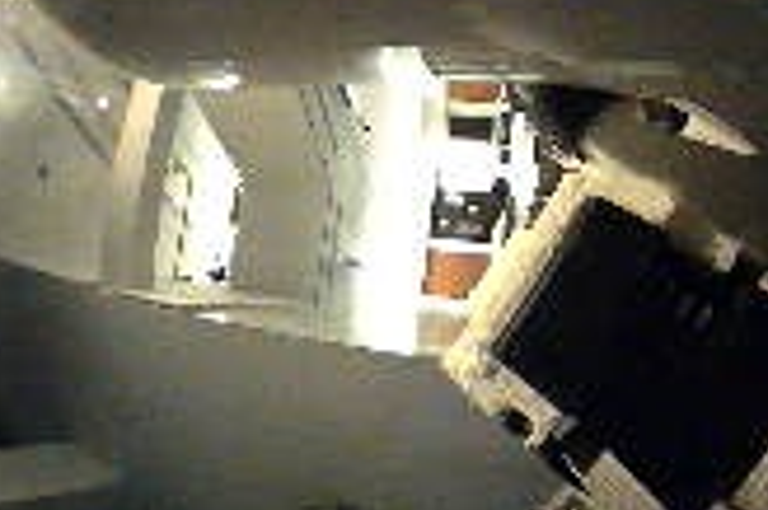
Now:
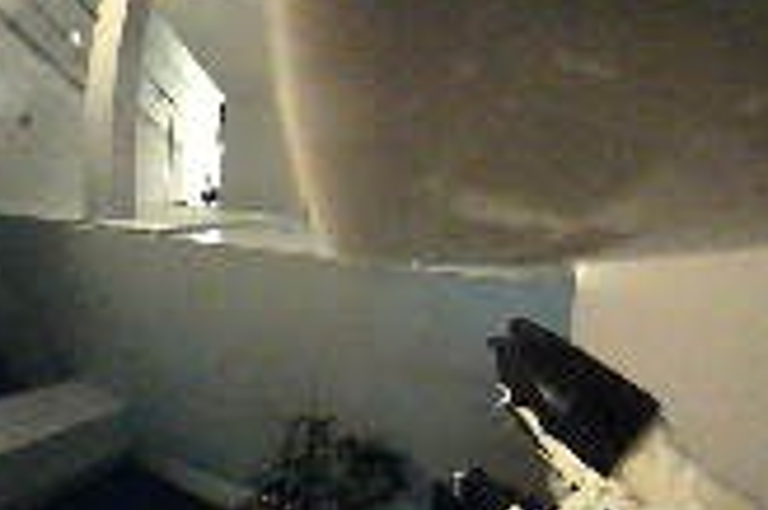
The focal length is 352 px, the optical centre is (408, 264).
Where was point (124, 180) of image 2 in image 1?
[143, 249]
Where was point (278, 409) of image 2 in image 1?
[287, 495]
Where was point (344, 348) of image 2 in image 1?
[366, 434]
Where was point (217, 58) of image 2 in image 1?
[239, 142]
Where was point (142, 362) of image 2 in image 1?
[145, 436]
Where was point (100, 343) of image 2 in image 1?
[99, 410]
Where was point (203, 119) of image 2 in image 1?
[219, 197]
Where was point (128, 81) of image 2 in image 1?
[157, 153]
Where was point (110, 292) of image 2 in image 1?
[117, 360]
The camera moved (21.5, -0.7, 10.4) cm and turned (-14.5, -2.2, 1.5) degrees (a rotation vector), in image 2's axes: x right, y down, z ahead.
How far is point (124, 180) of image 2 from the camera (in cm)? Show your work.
In image 1: (143, 249)
Lens distortion: too large to triangulate
Depth ~ 227.3 cm
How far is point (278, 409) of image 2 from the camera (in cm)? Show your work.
In image 1: (287, 495)
Lens distortion: too large to triangulate
Depth ~ 201.1 cm
